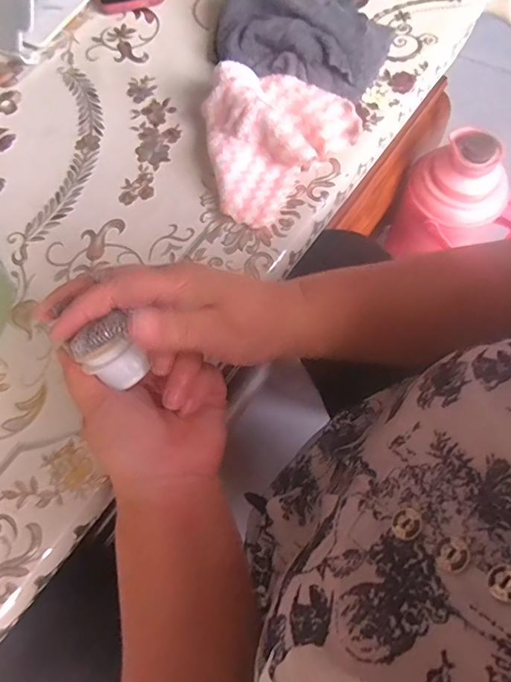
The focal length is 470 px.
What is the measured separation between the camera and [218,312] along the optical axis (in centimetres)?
26.6

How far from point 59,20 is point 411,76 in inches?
16.75

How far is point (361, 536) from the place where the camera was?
9.23 inches

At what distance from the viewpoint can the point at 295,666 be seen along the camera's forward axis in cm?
18.5

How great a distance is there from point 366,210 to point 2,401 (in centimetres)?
55.4

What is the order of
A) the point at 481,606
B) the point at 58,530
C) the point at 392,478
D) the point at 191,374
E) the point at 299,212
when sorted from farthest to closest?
the point at 299,212 → the point at 58,530 → the point at 191,374 → the point at 392,478 → the point at 481,606

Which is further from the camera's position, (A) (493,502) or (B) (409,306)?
(B) (409,306)

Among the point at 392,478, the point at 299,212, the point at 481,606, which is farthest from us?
the point at 299,212

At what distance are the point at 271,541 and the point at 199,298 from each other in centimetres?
19.9

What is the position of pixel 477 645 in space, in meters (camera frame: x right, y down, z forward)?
(0.082, 0.112, 0.175)

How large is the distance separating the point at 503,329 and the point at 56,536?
0.364 meters

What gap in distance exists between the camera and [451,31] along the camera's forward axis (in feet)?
1.734

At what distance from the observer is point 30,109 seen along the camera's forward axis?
0.509 meters

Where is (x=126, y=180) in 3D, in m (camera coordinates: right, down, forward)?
(-0.130, -0.162, 0.472)

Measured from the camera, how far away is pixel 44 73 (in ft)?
1.732

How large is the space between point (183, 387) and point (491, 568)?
0.188m

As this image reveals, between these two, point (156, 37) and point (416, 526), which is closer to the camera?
point (416, 526)

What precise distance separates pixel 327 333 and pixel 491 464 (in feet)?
0.418

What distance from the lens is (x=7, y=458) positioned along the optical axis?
0.385 m

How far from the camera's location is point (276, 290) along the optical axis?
0.291 m

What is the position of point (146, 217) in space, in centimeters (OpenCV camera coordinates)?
(-10.6, -12.1, 45.7)

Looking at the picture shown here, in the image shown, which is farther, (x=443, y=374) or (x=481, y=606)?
(x=443, y=374)

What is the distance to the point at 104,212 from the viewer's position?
45.9cm
